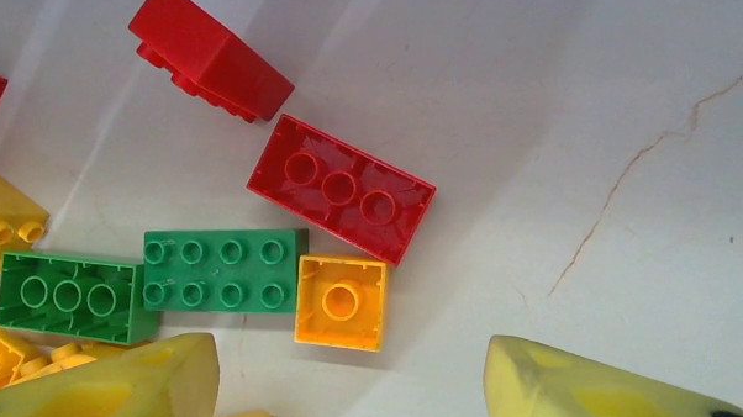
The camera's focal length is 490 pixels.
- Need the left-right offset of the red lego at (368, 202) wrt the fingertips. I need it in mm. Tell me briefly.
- Looks like 6 millimeters right.
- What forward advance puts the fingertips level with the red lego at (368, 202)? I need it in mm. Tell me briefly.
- About 87 millimeters along the axis.
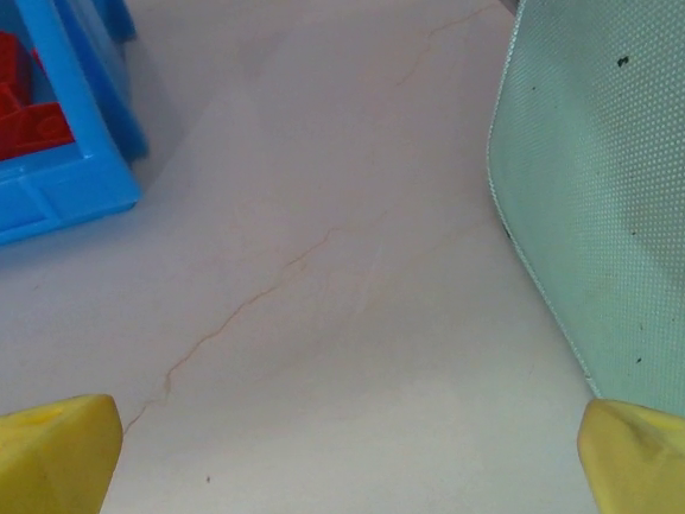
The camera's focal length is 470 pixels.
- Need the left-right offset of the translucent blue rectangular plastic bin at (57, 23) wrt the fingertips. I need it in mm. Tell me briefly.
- Looks like 118 millimeters left.
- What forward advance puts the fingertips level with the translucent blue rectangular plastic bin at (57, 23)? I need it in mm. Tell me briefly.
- About 137 millimeters along the axis.
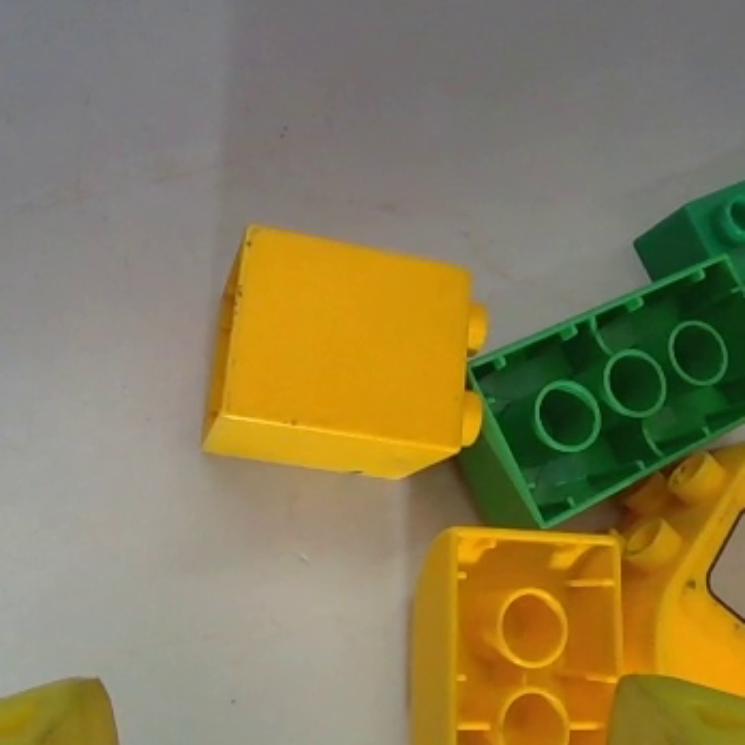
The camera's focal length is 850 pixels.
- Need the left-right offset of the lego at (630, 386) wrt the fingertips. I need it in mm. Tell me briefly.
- Looks like 52 millimeters right.
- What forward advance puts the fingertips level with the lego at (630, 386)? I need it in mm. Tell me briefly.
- About 78 millimeters along the axis.
